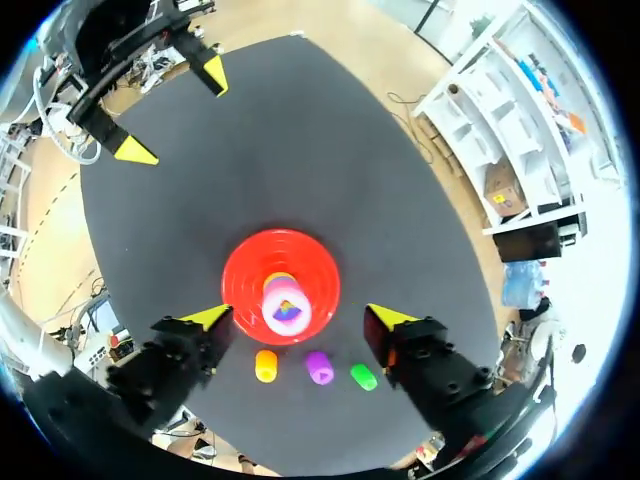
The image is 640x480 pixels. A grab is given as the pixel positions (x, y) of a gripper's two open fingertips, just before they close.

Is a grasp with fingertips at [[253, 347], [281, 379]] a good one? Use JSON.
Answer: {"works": true}

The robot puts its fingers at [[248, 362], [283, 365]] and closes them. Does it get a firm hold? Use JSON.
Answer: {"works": true}

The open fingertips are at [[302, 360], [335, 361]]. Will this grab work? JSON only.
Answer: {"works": true}

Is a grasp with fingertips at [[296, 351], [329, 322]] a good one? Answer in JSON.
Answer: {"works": false, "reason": "misses"}

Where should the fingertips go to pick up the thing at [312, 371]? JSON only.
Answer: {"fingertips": [[302, 372], [335, 359]]}

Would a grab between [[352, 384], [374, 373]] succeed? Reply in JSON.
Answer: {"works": true}

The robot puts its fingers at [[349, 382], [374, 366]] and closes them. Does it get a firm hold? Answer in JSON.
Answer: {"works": true}

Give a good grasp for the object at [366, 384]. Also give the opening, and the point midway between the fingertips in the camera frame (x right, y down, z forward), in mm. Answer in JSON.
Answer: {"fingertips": [[351, 384], [374, 367]], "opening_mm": 47, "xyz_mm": [92, 234, 281]}

